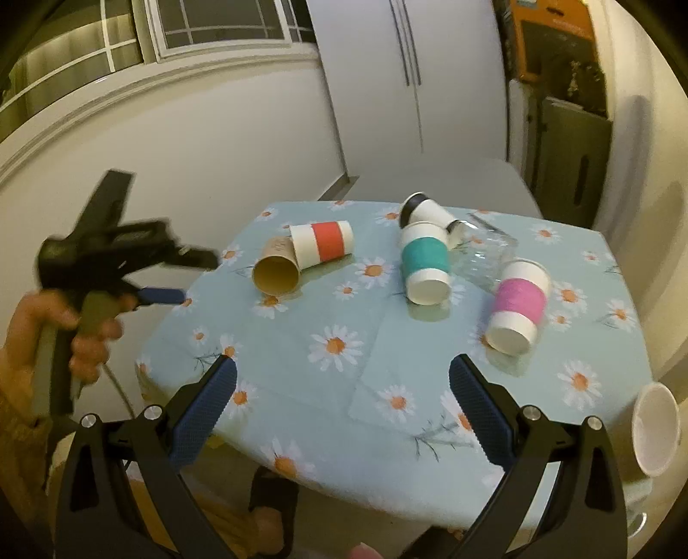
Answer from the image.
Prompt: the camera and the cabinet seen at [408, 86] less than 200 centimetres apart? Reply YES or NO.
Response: YES

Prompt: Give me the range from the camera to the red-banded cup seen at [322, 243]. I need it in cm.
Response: 38.5 centimetres

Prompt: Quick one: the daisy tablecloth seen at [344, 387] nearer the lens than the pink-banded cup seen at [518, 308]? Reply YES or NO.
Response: NO

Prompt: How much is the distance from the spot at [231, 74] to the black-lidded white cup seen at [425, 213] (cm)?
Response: 92.5 centimetres

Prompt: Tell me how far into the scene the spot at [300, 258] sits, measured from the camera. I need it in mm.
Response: 381 millimetres

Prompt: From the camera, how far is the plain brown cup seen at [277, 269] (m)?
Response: 0.379 metres

